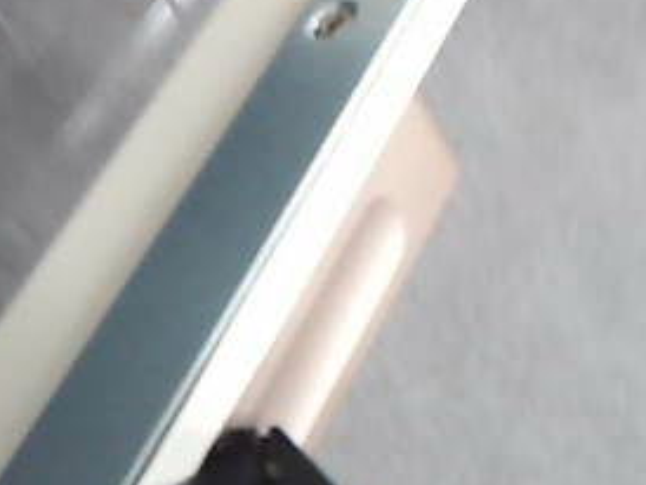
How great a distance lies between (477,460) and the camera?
288 mm

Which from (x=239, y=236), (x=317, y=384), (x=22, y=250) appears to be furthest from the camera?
(x=22, y=250)

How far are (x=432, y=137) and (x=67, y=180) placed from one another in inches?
5.60

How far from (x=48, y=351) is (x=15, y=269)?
0.147 metres

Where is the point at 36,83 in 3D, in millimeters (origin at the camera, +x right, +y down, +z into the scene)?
(-77, -43, 285)

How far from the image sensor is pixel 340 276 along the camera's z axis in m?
0.149

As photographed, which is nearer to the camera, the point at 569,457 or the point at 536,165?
the point at 569,457

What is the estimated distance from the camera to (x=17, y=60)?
28.5 centimetres

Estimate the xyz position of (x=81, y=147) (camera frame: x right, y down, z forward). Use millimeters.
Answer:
(-65, -26, 284)

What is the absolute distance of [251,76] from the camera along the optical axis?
145 mm

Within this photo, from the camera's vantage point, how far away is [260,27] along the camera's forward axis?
152 millimetres

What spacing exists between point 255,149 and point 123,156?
2.7 cm

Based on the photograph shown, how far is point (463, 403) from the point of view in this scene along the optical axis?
0.959 feet

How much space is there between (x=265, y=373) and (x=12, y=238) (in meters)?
0.163

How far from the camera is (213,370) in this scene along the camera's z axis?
115 millimetres

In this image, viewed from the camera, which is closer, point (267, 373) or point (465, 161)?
point (267, 373)

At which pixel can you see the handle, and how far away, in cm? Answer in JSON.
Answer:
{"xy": [357, 309], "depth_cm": 15.3}

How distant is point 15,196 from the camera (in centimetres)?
27.6
